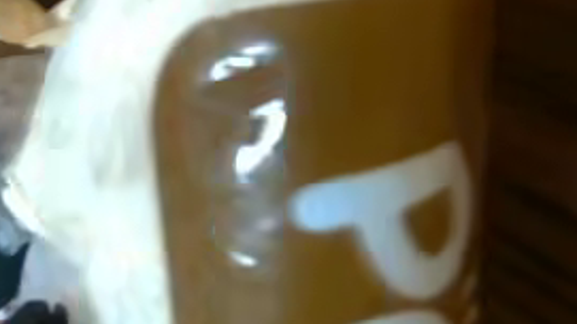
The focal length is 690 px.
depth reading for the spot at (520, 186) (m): 0.102
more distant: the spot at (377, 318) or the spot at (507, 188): spot at (507, 188)
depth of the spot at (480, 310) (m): 0.110
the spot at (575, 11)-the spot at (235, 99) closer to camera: spot at (235, 99)
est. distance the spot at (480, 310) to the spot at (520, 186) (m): 0.021
